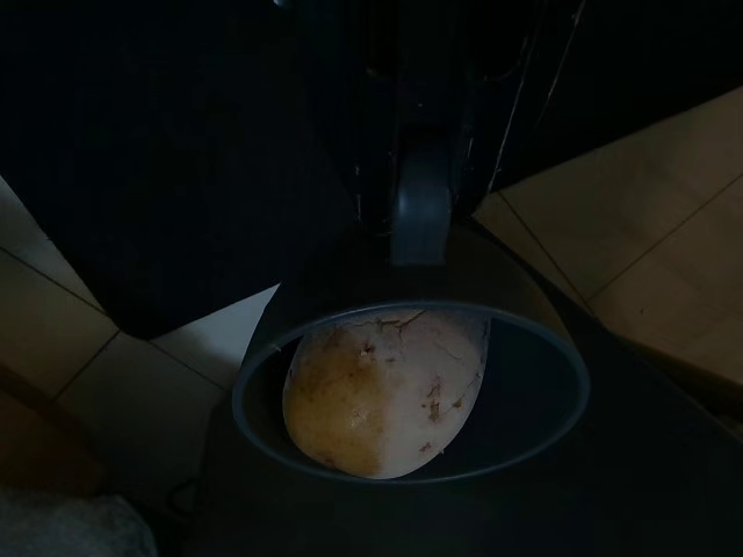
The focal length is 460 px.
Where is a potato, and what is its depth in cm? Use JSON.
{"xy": [383, 385], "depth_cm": 11.2}
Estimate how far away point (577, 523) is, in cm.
27.2
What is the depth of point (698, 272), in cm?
89.4
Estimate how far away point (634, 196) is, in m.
0.812
